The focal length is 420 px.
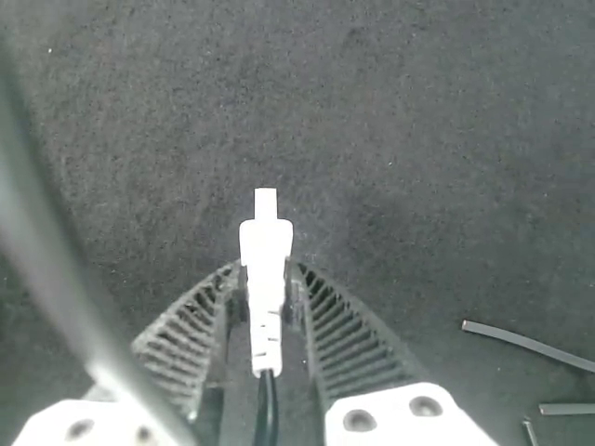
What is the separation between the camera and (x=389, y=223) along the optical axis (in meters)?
0.20

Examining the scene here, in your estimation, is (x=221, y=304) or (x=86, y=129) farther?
(x=86, y=129)

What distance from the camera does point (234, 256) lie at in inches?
7.60

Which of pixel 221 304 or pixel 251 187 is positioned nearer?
pixel 221 304

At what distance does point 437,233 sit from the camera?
19.7cm

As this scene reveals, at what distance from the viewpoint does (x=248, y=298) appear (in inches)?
4.92

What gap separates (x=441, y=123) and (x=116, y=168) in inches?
6.11

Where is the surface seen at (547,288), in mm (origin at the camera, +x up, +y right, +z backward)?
(-33, 117, -195)

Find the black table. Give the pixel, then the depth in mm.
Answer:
(446,139), 203 mm

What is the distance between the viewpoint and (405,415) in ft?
0.25

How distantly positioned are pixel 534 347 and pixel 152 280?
175 millimetres

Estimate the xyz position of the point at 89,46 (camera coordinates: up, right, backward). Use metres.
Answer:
(0.082, -0.097, -0.204)

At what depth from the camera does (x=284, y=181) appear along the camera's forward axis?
0.650 feet

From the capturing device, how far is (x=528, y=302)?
0.636 ft

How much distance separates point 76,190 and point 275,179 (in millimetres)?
92

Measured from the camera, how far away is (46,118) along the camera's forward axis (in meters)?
0.20

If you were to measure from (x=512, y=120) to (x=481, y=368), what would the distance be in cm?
11.7

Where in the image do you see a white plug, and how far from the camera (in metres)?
(265, 252), 0.128 metres
